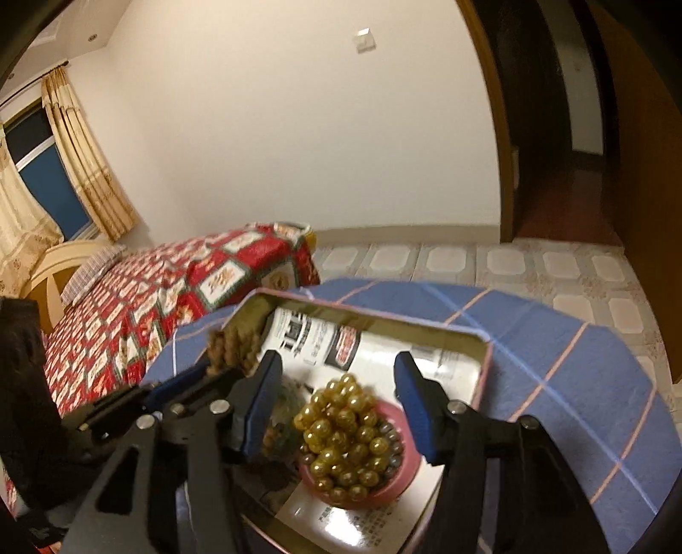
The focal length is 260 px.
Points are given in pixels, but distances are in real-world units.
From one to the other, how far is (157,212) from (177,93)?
1088 millimetres

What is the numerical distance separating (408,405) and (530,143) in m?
2.801

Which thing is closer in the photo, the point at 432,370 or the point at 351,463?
the point at 351,463

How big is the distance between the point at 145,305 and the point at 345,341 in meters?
0.469

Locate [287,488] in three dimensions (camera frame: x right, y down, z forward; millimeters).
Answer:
(-31, 133, 137)

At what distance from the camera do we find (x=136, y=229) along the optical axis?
1.741 meters

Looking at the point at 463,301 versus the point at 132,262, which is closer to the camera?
the point at 463,301

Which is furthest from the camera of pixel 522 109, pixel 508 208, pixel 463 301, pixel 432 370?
pixel 522 109

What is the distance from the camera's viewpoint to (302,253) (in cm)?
51.1

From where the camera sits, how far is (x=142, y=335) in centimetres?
34.9

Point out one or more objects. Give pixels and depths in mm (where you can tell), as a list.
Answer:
- small pink round dish [394, 482]: 118 mm
- glossy yellow-green bead bracelet [345, 435]
- white printed sheet [384, 354]: 188 mm

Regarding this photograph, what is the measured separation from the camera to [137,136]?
150.2cm

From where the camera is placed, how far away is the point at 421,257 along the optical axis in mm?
1259

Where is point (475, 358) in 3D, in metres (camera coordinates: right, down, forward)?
(0.091, 0.043, 0.146)

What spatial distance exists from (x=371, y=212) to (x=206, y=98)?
127.0 cm

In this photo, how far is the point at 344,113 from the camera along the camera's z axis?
999 millimetres

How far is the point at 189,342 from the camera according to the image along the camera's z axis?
284 mm

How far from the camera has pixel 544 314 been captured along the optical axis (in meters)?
0.153
